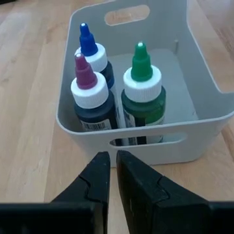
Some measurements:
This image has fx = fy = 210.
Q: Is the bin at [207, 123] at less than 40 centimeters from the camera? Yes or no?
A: yes
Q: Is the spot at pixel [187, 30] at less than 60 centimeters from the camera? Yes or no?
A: yes
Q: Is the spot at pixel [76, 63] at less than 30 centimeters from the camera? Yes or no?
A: yes
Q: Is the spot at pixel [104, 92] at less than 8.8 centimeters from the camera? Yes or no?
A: no
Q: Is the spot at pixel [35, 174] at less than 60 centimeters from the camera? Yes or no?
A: yes
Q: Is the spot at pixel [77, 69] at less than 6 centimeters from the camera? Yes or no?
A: no
